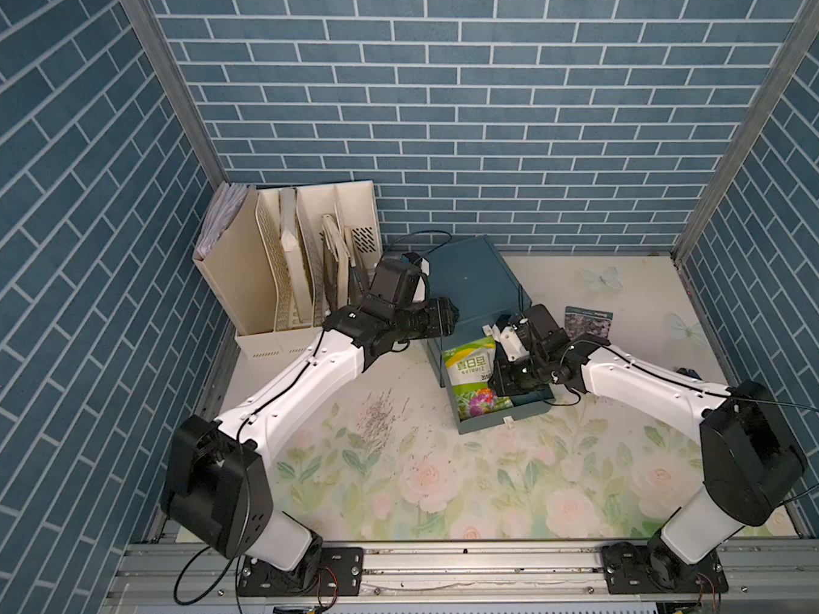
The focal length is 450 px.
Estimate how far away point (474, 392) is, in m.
0.879
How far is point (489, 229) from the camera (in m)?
1.214
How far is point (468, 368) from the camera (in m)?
0.896
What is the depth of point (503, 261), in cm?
92.1
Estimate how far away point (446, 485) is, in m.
0.851
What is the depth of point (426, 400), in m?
0.964
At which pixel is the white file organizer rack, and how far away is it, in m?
(329, 247), 0.959 m
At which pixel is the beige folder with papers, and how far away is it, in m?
(232, 246), 0.847 m
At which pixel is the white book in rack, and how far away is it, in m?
(291, 238), 0.889 m
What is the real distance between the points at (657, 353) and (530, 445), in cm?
39.3
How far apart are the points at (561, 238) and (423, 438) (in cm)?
66.0
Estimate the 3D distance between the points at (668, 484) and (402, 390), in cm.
55.8
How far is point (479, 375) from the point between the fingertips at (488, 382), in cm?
2.4
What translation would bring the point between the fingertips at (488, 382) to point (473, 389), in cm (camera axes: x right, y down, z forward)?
-3.0, 1.1, -0.9
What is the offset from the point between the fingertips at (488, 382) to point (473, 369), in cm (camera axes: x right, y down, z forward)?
-3.0, -2.6, 1.0
